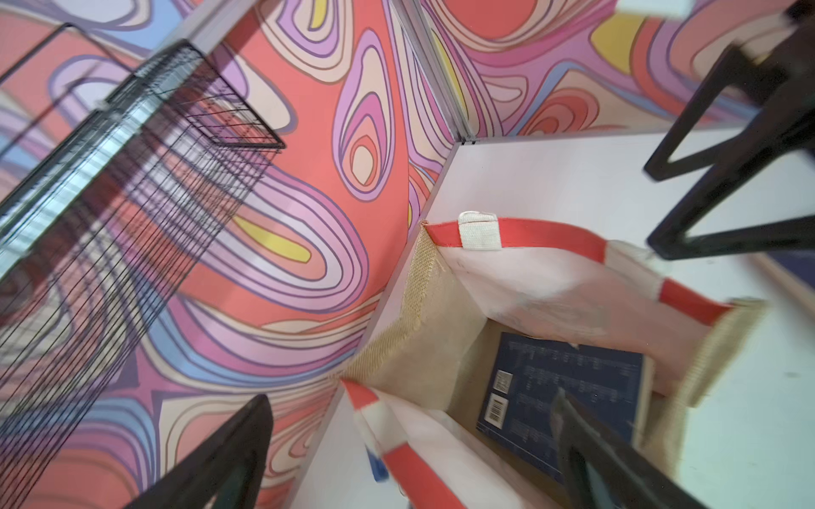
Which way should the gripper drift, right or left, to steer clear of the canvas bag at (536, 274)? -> Left
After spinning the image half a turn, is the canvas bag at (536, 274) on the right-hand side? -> No
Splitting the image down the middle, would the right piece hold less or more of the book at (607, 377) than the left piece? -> More
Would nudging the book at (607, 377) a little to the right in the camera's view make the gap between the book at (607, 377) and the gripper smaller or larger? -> Larger
